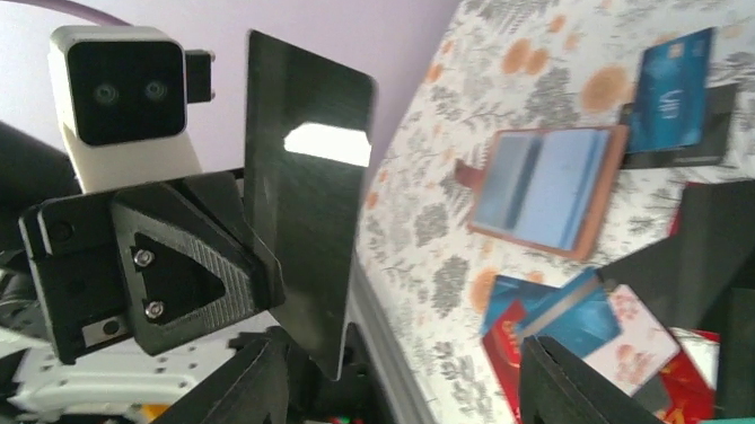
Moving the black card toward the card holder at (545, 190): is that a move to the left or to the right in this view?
right

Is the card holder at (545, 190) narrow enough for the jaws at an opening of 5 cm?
Nope

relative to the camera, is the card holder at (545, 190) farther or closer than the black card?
farther

